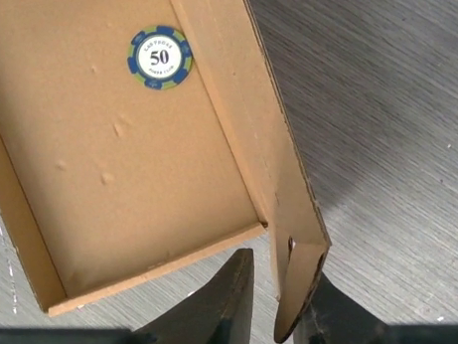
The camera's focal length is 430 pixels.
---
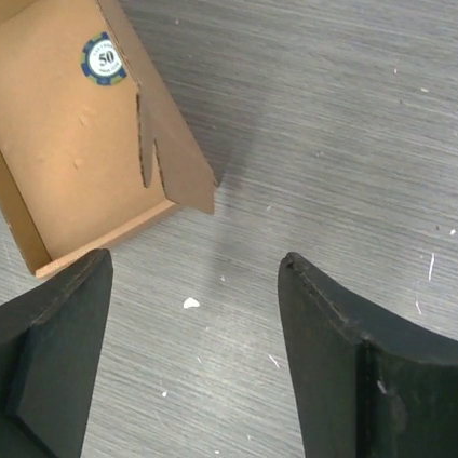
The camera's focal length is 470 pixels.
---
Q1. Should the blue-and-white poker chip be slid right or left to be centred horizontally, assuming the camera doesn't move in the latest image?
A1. right

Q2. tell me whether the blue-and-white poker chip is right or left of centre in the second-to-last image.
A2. left

